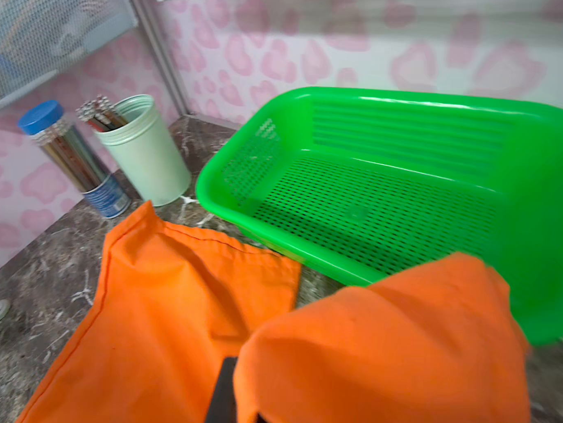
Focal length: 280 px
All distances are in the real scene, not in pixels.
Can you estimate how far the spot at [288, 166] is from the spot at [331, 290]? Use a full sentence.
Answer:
The Euclidean distance from the spot at [331, 290] to the spot at [288, 166] measures 0.22 metres.
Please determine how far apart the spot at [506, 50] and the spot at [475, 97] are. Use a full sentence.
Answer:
The spot at [506, 50] and the spot at [475, 97] are 0.05 metres apart.
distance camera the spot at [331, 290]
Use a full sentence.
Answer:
The spot at [331, 290] lies at roughly 0.35 metres from the camera.
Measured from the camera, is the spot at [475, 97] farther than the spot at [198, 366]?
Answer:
Yep.
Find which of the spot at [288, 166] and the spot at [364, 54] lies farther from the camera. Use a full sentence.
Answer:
Comparing the spot at [364, 54] and the spot at [288, 166], the more distant object is the spot at [288, 166].
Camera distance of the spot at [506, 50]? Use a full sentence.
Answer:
Judging by eye, the spot at [506, 50] is 0.33 metres from the camera.
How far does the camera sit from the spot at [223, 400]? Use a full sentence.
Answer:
From the viewpoint of this photo, the spot at [223, 400] is 0.07 metres away.
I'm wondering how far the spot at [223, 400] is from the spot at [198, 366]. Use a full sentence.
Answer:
The segment joining the spot at [198, 366] and the spot at [223, 400] has a length of 0.28 metres.
